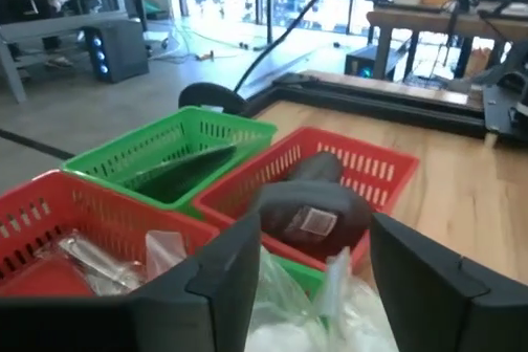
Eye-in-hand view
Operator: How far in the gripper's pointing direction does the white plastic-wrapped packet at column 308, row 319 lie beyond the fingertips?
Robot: 1.0 in
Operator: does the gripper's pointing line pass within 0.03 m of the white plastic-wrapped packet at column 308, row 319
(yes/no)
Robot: no
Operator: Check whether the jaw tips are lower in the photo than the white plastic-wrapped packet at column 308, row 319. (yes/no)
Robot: no
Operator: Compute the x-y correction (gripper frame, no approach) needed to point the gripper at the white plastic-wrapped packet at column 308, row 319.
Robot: 0.1 in to the left, 2.5 in down
